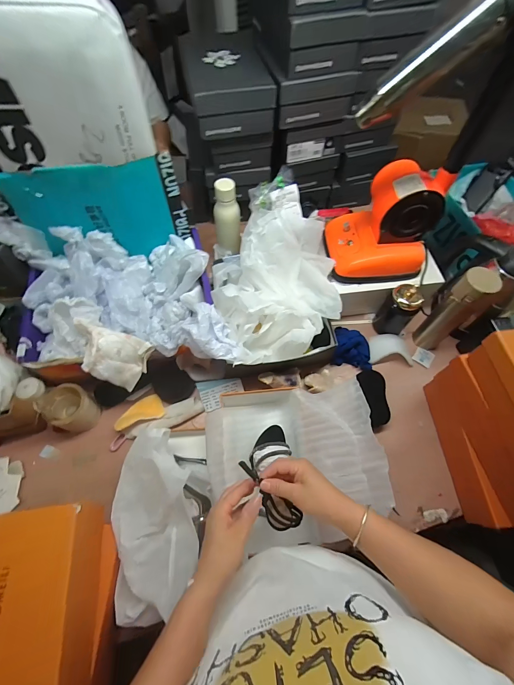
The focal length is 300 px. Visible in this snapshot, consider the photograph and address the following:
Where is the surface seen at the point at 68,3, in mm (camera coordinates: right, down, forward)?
(-256, -460, 405)

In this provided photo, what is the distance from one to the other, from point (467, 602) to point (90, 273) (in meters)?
0.775

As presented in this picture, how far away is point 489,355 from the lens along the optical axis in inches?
19.19

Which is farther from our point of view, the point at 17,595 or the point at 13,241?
the point at 13,241

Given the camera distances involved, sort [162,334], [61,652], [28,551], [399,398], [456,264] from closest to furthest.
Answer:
[61,652] < [28,551] < [162,334] < [399,398] < [456,264]

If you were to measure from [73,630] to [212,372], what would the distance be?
18.15 inches

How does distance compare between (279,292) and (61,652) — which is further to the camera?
(279,292)

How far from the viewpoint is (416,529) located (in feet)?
1.885

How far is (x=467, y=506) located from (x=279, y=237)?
67.3 centimetres

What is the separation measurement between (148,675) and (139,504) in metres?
0.241

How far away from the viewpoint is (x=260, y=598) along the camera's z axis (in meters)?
0.341

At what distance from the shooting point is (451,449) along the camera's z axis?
24.61 inches

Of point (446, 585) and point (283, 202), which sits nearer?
point (446, 585)

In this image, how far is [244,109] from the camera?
67.4 centimetres

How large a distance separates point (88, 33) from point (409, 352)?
2.782 ft

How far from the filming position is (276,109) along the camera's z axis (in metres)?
0.687

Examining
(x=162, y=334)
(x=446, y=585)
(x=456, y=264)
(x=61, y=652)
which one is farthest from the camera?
(x=456, y=264)

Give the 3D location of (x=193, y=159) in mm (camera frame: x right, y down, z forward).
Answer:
(-176, -505, 822)

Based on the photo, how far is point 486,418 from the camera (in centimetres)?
51.8

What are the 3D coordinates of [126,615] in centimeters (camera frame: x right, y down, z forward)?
(-19.8, 41.5, 45.3)

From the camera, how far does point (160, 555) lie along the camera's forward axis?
47.7 cm

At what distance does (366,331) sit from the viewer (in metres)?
0.808

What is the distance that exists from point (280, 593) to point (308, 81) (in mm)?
925
